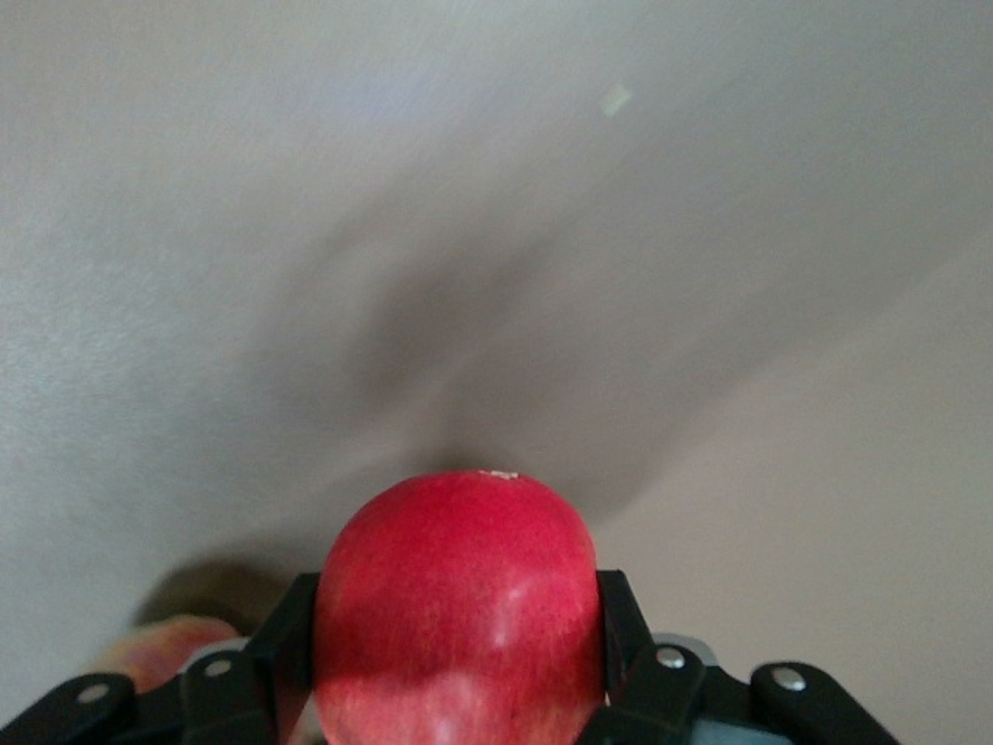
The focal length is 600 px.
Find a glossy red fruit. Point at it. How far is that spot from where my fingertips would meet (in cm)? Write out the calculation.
Where the fingertips would meet: pixel (460, 593), depth ~ 16.4 cm
Glossy red fruit: pixel (460, 635), depth ~ 11.7 cm
Forward = object depth - fingertip depth = 11.7 - 16.4 = -4.7 cm
Right of the fingertips ~ 0.3 cm
Down from the fingertips ~ -0.9 cm
Total distance = sqrt(forward**2 + right**2 + down**2) = sqrt((-4.7)**2 + 0.3**2 + (-0.9)**2) = 4.8 cm
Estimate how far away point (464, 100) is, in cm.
15.8
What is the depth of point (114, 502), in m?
0.19
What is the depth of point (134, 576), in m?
0.20
